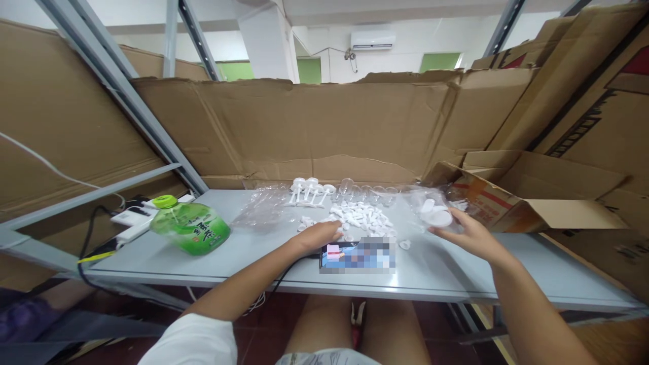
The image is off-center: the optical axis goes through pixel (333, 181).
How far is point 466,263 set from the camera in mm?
356

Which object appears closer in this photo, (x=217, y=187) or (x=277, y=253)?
(x=277, y=253)

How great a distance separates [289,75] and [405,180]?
2.01 meters

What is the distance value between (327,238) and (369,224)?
0.15 metres

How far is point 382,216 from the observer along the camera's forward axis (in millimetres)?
478

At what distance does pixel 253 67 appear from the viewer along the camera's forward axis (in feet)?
5.48

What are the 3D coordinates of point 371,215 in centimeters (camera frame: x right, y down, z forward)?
(11.3, 13.6, 48.1)

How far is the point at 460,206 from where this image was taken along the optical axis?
47.7 cm

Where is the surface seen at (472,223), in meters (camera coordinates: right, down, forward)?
(0.244, 0.097, 0.283)

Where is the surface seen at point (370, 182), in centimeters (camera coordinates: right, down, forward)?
(14.1, 0.8, 60.9)

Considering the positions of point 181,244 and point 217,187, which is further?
point 217,187

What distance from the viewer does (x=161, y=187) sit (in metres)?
0.61

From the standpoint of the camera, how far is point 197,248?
1.191ft

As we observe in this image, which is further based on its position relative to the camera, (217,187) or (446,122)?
(217,187)

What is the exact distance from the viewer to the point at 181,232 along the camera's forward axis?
1.049ft

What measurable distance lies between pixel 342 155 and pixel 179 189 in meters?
0.69

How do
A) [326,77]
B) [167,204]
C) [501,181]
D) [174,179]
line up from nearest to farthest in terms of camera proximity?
[167,204]
[501,181]
[174,179]
[326,77]

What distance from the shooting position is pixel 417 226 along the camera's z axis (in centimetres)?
44.2

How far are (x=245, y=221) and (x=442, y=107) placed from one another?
2.261 feet

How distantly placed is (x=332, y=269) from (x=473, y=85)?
2.110 ft

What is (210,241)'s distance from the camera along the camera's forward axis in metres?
0.38

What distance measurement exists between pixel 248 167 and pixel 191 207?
276 millimetres

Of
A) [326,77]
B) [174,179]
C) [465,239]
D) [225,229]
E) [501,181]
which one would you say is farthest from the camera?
[326,77]
